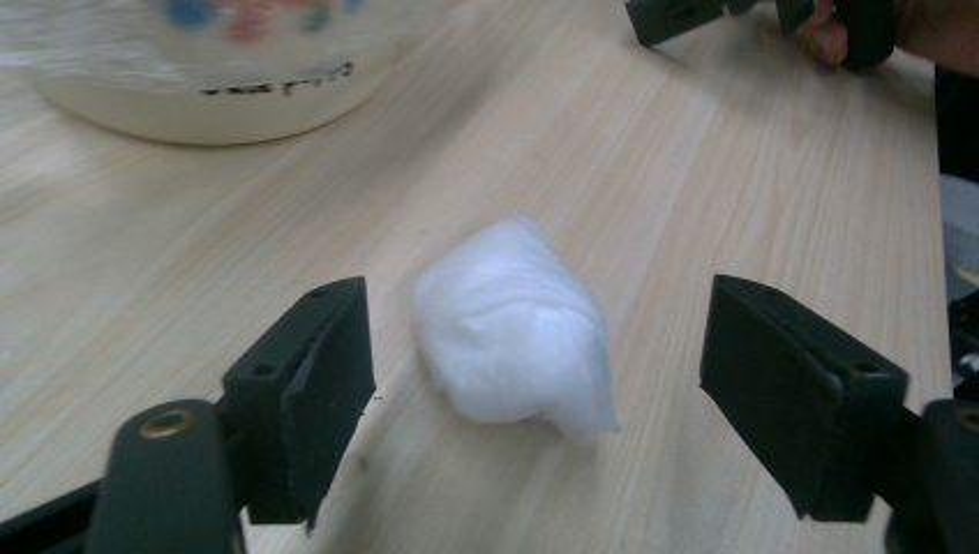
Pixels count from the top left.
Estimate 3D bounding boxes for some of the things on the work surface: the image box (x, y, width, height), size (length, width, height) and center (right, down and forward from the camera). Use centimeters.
- white plastic bag bundle: [413, 217, 206, 226], [6.0, 3.9, 3.2], [0.3, 1.6, 12.8] cm

